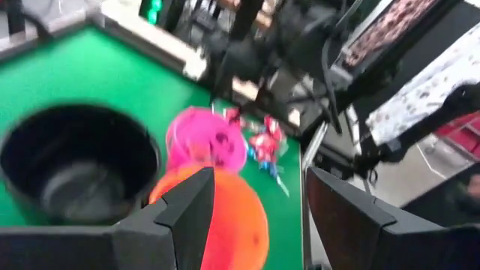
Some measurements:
[request] Exercise: find the lateral displacement from the fingertips to the pink bucket at [204, 139].
[reply] Left 0.094 m
[request] Does aligning the hand with the black bucket at [80, 153] involve moving right? Return a boolean.
[reply] False
[request] The orange bucket at [237, 238] is to the right of the end effector, true? Return a boolean.
[reply] False
[request] How far must the jaws travel forward to reach the level of the pink bucket at [204, 139]?
[reply] Approximately 0.407 m
[request] Ignoring left-right and up-down, how far ahead of the fingers along the gripper's pointing direction is the orange bucket at [237, 238]?
[reply] Approximately 0.223 m
